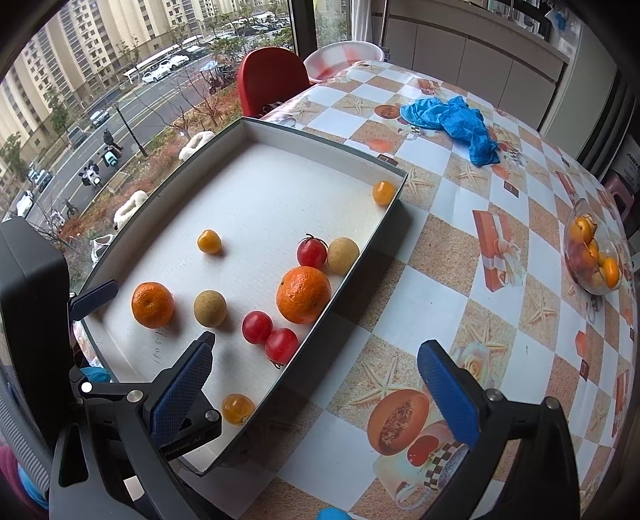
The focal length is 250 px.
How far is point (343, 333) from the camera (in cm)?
17.6
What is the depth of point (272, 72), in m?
0.660
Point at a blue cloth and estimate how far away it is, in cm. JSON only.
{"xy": [461, 121], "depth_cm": 24.5}
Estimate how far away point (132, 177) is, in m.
1.654
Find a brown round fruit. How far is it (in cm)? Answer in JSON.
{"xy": [210, 306], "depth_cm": 16.3}
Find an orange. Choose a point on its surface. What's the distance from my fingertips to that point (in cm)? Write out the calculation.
Where the fingertips would meet: at (316, 341), depth ~ 12.9 cm
Orange: at (303, 295), depth ~ 15.0 cm
Forward = object depth - fingertip depth = 15.0 - 12.9 = 2.1 cm
Right of the fingertips ~ -0.8 cm
Down from the fingertips ~ -2.3 cm
Straight-line distance = sqrt(forward**2 + right**2 + down**2) = sqrt(2.1**2 + (-0.8)**2 + (-2.3)**2) = 3.2 cm
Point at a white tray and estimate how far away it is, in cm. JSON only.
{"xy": [265, 185], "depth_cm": 23.6}
